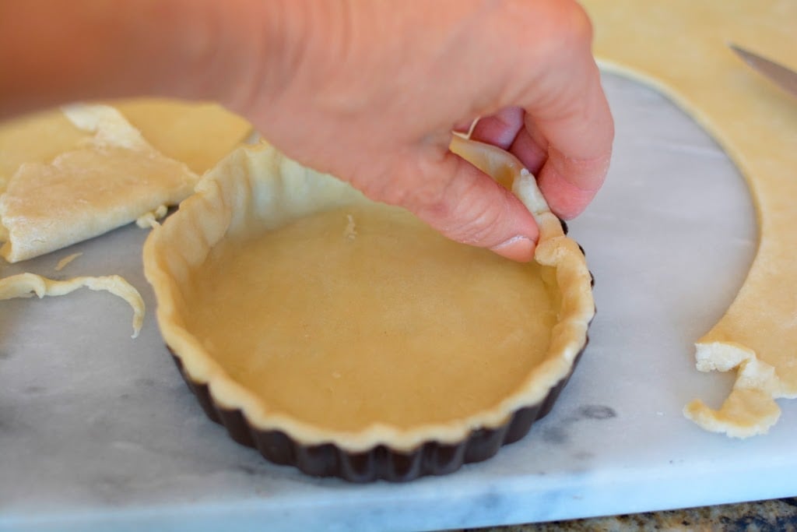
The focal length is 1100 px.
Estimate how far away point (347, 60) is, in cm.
25.8
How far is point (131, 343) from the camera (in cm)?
32.9
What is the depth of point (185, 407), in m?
0.310
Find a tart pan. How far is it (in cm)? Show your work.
Position in the image: (354, 450)
Edge pixels: (146, 258), (561, 386)
Size in the image = √((561 − 146)² + (386 − 258)²) = 434 px
Actual size ≈ 11.7 cm
Distance from the camera = focal length × actual size / size in the image = 1100 × 11.7 / 434 = 29.7 cm
